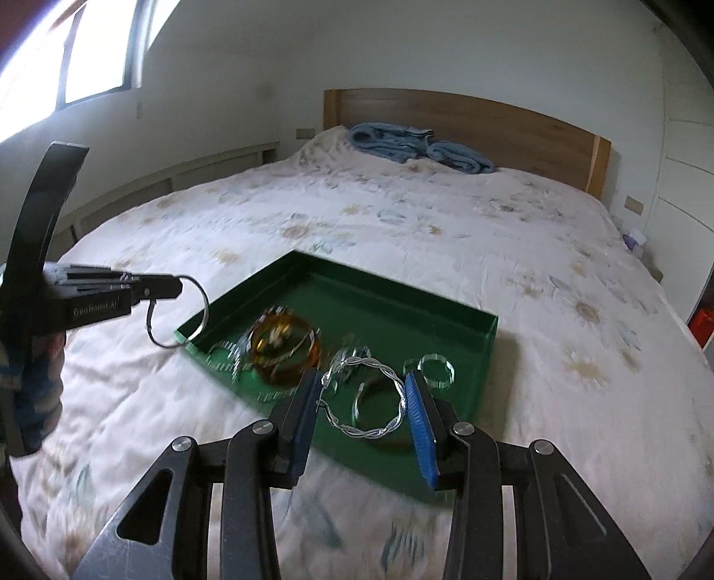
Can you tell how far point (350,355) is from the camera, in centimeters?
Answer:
27 centimeters from the camera.
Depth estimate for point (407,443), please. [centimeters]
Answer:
Around 21 centimeters.
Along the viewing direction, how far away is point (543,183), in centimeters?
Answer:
Depth: 104 centimeters.
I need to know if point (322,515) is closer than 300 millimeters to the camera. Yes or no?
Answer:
Yes
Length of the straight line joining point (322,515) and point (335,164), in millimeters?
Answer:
~1366 millimeters
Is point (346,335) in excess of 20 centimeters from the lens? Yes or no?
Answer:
Yes
